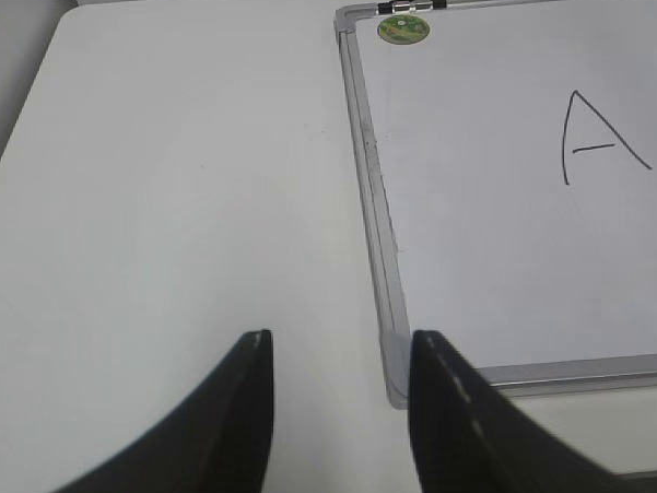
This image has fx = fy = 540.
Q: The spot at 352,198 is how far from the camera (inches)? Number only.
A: 17.4
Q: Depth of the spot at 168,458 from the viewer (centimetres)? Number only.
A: 7.3
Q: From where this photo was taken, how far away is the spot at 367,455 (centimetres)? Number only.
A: 32.4
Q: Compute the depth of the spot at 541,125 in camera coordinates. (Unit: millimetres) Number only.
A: 478
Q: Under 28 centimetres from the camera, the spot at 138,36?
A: No
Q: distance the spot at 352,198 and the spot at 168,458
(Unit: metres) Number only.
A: 0.377
